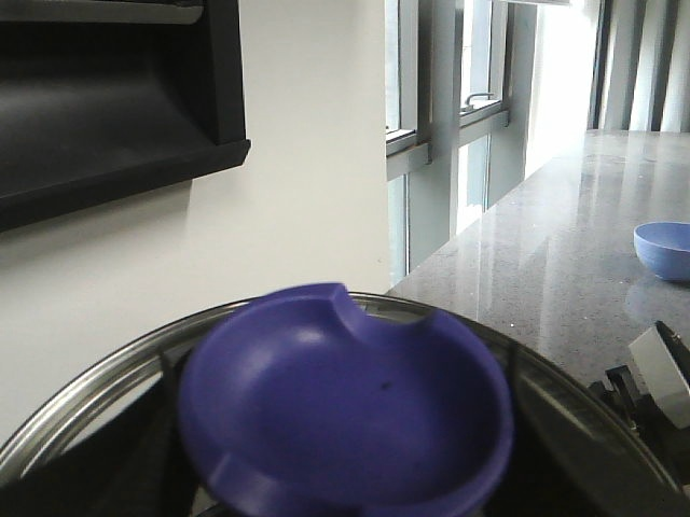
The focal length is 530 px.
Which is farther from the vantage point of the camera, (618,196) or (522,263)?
(618,196)

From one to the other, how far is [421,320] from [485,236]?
106.5 cm

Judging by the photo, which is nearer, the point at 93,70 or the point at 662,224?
the point at 93,70

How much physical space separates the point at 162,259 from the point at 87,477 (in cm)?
45.4

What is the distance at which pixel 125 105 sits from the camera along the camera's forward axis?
0.403 m

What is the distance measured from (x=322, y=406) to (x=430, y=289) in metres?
0.826

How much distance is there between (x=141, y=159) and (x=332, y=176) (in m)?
0.342

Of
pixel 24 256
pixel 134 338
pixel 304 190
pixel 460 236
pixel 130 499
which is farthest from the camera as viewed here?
pixel 460 236

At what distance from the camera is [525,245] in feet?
3.500

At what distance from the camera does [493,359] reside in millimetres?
91

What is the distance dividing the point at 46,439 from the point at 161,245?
35.7 cm

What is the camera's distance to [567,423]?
7.7cm

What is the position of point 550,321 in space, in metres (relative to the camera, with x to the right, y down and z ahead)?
(0.300, 0.124, 0.784)

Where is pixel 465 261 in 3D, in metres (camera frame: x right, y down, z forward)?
(0.226, 0.045, 1.006)

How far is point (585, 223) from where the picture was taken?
1175mm

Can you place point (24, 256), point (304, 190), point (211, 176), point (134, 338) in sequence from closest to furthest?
point (24, 256)
point (134, 338)
point (211, 176)
point (304, 190)

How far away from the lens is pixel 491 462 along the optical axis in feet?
0.252

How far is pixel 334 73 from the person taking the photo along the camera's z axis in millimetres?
666

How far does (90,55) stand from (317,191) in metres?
0.339

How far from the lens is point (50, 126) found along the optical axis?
13.85 inches

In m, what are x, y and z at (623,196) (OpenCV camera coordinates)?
(0.703, -0.103, 1.356)

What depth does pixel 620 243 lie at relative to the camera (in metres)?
1.047
